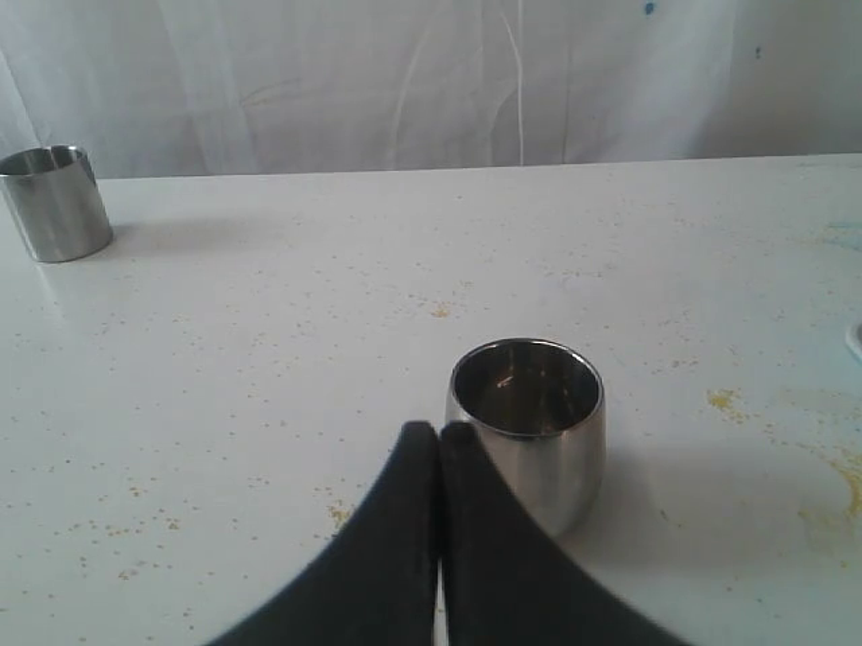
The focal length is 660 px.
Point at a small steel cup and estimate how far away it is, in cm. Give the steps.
Location: (531, 396)
Endpoints: (479, 347), (600, 484)
Apparent size = √((600 − 479)² + (484 − 347)²) = 183 px
Physical size ≈ 8.4 cm
Depth = focal length × physical size / apparent size = 660 × 8.4 / 183 = 30.3 cm
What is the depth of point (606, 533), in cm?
30.8
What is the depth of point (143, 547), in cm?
31.2
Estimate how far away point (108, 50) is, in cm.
73.4
